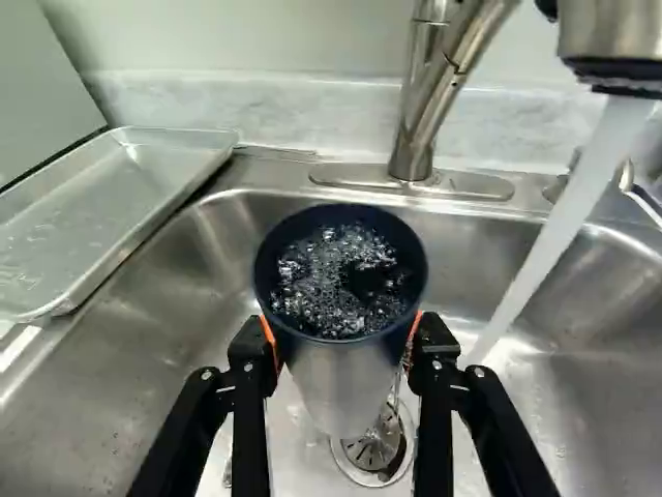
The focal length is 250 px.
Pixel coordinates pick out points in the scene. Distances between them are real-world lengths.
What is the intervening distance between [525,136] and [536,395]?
352 mm

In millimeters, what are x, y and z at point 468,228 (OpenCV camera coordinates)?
(155, -37, 298)

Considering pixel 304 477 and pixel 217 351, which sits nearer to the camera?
pixel 304 477

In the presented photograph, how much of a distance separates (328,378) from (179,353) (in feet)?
0.962

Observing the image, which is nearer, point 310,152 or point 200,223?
point 200,223

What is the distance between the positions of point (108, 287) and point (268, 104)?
309mm

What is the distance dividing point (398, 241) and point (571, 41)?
0.090m

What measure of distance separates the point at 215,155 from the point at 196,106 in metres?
0.131

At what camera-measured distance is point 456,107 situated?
32.3 cm

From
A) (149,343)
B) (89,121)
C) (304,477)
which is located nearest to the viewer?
(149,343)

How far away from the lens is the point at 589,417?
0.281m

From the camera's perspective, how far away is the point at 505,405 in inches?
4.06

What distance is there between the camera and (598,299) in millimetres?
285

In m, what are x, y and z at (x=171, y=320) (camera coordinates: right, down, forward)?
(-0.203, 0.074, 0.293)

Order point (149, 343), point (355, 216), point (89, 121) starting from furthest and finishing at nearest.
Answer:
point (89, 121) → point (149, 343) → point (355, 216)

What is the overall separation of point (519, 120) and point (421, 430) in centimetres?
39.0

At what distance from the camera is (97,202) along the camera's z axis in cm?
30.5

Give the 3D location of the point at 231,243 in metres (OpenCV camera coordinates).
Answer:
(-0.157, -0.021, 0.354)

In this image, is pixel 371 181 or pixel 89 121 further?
pixel 89 121

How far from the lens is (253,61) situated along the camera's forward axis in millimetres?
346

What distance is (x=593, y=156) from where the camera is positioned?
8.6cm

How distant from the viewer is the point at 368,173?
33.0 cm

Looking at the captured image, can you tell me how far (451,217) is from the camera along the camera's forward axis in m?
0.295
